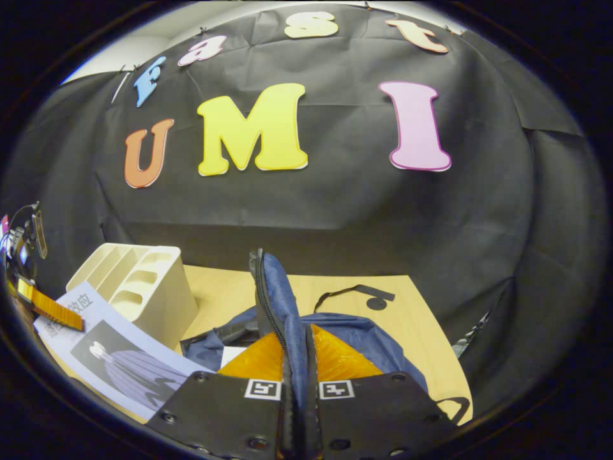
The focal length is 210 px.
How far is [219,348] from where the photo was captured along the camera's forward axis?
31.4 cm

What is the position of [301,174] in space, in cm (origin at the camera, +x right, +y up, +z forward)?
(-1.1, 16.2, 52.4)

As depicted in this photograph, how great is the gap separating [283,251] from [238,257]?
0.518 ft

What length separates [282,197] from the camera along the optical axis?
1.810 feet

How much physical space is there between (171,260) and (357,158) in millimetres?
491

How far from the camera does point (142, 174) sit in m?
0.609

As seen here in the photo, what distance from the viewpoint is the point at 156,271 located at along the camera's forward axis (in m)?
0.343

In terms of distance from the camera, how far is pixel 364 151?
470 mm

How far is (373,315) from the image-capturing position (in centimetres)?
44.6

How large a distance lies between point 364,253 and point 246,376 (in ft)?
1.758

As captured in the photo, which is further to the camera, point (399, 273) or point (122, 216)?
point (122, 216)

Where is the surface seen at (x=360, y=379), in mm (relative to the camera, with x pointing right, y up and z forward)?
(23, -66, 61)

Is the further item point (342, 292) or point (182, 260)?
point (182, 260)

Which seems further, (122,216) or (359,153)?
(122,216)

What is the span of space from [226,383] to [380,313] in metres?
0.478

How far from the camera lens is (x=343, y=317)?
368mm

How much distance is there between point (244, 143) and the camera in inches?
20.91

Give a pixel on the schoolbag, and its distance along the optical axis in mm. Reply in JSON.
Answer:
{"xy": [281, 300], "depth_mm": 129}
